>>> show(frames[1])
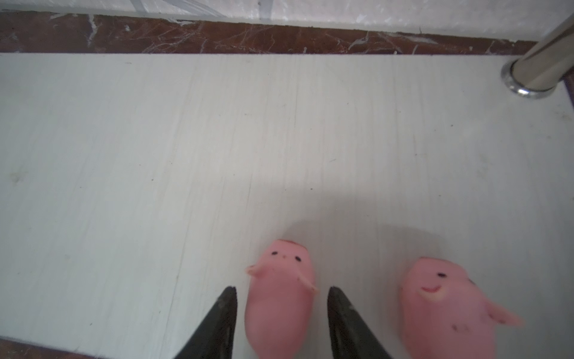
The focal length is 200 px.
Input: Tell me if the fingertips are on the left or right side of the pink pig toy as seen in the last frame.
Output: left
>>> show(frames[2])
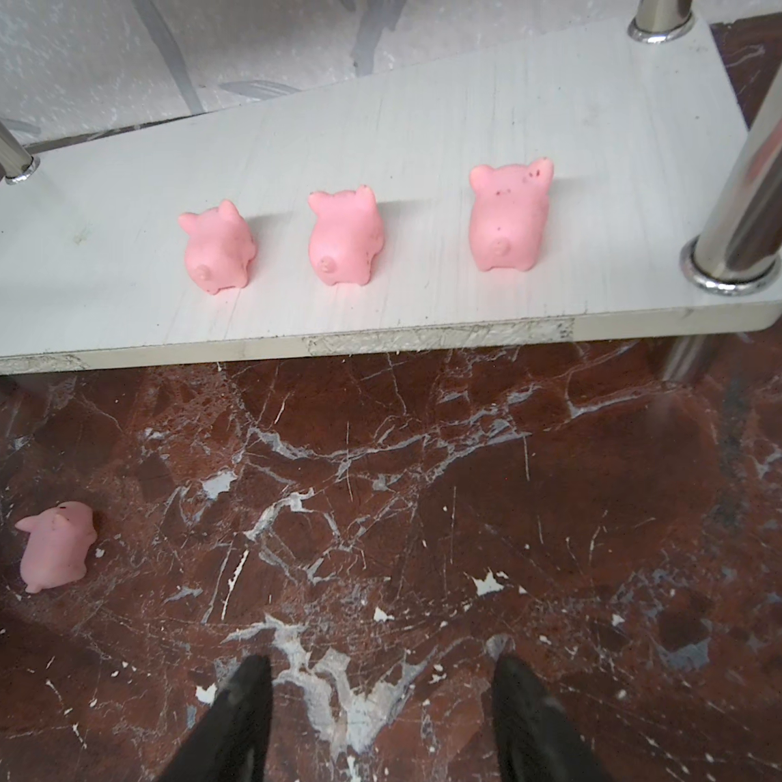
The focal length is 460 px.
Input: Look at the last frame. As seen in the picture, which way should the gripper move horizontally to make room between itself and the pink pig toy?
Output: left
